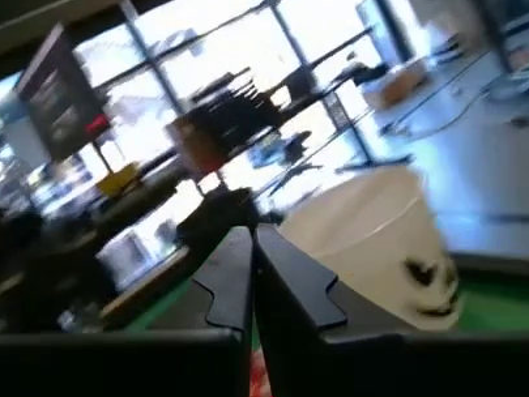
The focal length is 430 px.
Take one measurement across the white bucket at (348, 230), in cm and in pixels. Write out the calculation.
True size: about 14.8 cm
Edges: (330, 190), (457, 287)
Apparent size = sqrt((457 - 330)^2 + (287 - 190)^2) = 160 px
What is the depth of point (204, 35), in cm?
413.6
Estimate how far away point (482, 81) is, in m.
3.931
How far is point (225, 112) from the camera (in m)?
2.810
